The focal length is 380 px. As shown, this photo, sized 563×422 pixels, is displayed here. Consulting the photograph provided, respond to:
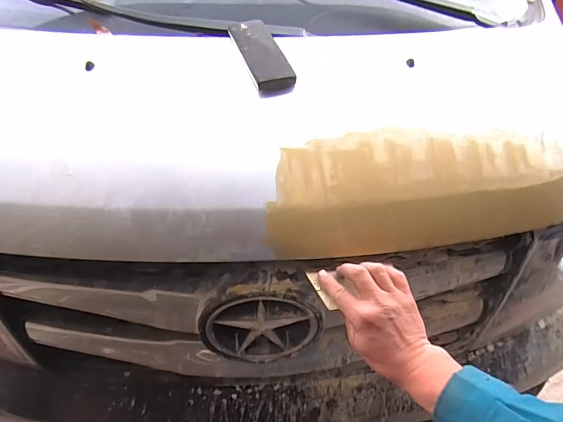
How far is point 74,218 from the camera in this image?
0.54m

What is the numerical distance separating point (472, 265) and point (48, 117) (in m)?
0.74

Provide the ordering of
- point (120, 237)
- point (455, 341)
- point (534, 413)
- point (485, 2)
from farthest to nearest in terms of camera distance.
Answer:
point (485, 2)
point (455, 341)
point (120, 237)
point (534, 413)

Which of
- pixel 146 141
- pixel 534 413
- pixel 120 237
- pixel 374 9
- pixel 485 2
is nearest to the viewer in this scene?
pixel 534 413

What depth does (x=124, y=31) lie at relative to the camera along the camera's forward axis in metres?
0.83

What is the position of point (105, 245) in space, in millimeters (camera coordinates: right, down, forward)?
(-250, 48, 534)

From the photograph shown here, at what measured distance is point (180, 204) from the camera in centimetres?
54.9

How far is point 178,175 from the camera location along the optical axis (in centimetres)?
56.5

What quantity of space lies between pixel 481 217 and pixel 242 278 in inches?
15.21

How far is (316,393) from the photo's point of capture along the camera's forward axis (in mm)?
684

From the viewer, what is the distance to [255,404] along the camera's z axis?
0.68 m

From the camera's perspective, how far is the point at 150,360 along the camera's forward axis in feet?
2.11

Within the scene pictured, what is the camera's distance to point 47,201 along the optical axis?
550mm

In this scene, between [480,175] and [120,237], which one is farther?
[480,175]

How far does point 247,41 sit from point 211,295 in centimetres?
46.4

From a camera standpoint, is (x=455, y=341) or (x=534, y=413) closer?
(x=534, y=413)

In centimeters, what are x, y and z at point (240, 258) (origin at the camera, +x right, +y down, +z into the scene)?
(-6.0, 7.1, 55.6)

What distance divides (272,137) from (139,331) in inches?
15.52

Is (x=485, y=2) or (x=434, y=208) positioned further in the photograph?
(x=485, y=2)

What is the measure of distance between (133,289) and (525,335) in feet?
2.41

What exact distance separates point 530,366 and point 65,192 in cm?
89.0

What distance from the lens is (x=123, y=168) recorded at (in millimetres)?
570

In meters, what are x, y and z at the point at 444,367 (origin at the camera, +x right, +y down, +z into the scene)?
(0.186, 0.179, 0.431)
